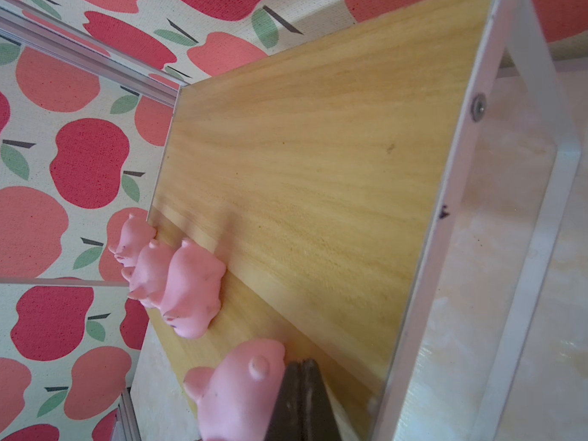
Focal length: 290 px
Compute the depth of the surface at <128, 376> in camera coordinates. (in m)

0.798m

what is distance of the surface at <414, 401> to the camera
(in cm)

23.2cm

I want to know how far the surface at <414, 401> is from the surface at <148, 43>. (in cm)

57.1cm

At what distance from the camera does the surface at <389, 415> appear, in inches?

3.4in

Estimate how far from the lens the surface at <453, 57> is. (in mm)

84mm

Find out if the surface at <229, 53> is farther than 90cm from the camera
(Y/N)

N

